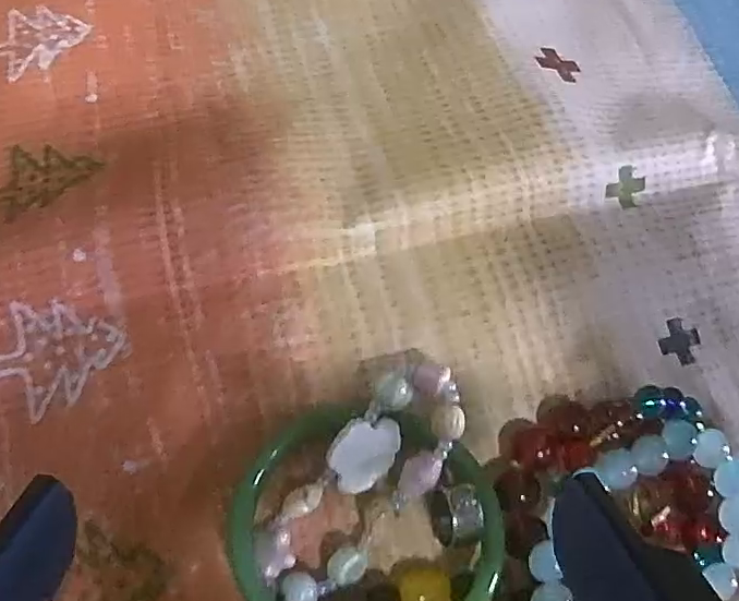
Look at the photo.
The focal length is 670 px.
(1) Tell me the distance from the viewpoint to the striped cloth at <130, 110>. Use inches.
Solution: 8in, roughly.
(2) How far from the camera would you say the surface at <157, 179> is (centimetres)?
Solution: 20cm, roughly.
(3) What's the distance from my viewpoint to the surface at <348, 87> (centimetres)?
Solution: Roughly 23cm from the viewpoint.
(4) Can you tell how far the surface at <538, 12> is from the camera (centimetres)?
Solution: About 25cm.
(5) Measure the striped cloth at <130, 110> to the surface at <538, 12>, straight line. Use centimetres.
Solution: I'd say 16cm.
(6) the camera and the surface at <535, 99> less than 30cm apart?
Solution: Yes
